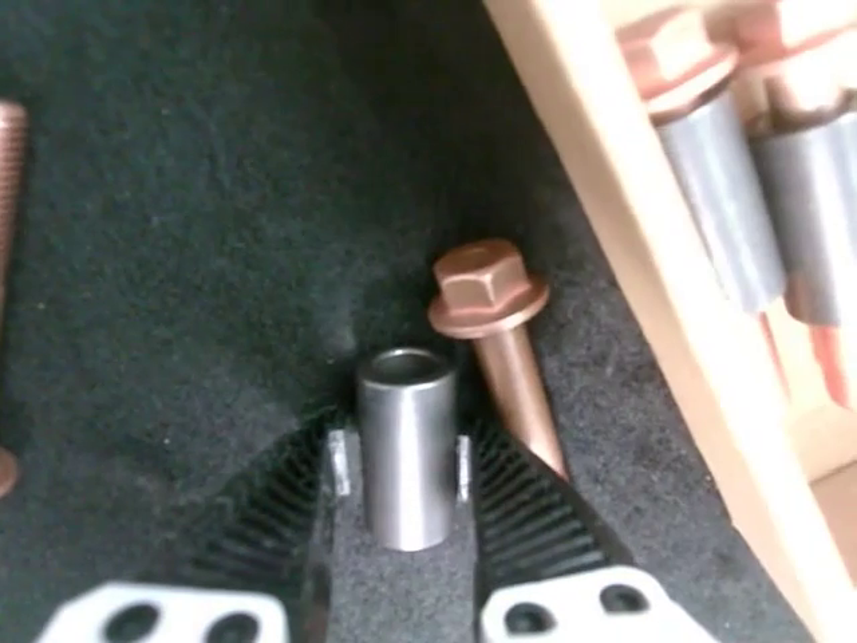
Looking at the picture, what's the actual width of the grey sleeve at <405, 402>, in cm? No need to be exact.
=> About 2 cm, judging by the image.
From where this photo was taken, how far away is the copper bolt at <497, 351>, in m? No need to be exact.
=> It's roughly 0.11 m from the lens.
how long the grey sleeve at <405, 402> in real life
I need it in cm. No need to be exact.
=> Looks like 4 cm.
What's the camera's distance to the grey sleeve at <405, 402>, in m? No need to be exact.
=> Roughly 0.10 m.
